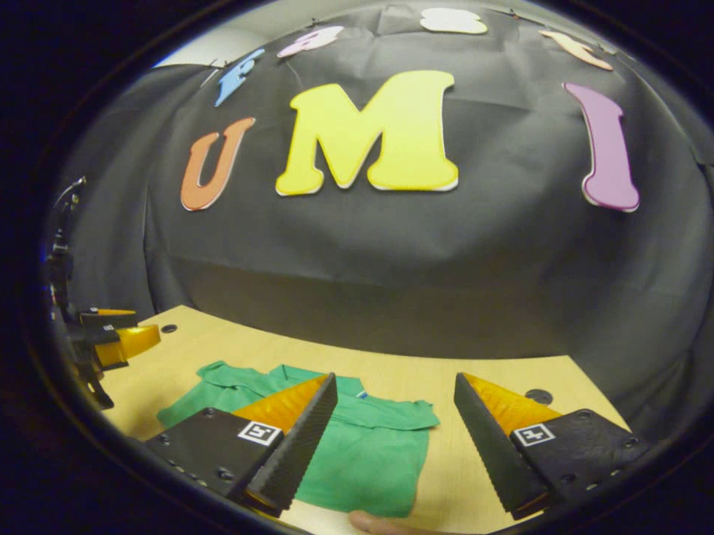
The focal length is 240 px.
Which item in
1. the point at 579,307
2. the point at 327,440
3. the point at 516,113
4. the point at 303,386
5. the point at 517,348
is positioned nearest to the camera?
the point at 303,386

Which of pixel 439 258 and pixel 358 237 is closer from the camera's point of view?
pixel 439 258

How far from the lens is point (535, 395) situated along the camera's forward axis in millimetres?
263

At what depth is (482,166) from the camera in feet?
0.997

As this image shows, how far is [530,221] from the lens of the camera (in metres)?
0.287

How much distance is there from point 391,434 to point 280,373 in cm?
22.3

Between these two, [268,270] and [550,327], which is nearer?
[550,327]

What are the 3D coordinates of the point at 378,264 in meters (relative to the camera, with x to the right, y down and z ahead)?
(0.035, -0.006, 0.392)

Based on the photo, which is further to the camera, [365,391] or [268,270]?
[268,270]

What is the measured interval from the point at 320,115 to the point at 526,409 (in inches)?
22.57

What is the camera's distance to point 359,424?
0.260 metres

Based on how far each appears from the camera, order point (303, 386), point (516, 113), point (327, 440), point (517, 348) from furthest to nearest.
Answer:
1. point (517, 348)
2. point (516, 113)
3. point (327, 440)
4. point (303, 386)

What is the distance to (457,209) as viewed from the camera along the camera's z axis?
0.331 metres

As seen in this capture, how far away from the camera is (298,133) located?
0.423 meters

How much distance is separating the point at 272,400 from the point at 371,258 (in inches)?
12.39

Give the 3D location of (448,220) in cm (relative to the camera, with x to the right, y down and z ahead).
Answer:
(13.7, -8.4, 34.0)

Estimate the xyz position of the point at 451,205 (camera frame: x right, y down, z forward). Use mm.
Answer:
(141, -110, 335)

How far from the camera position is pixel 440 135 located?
1.057 ft

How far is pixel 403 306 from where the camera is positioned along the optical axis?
402mm

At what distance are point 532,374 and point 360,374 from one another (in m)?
0.336

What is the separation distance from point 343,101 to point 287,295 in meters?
0.474

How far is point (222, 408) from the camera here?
0.257 metres

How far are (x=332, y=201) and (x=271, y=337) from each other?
1.212 feet
